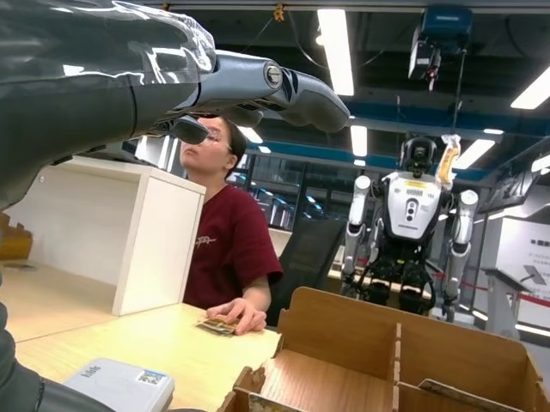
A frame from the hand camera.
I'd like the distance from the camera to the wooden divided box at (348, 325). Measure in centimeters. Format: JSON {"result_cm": 32.7}
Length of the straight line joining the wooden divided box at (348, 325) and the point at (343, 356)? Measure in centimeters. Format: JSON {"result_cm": 2.7}
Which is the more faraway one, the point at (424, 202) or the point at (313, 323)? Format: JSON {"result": "point at (424, 202)"}
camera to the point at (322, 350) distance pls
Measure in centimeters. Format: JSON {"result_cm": 32.9}
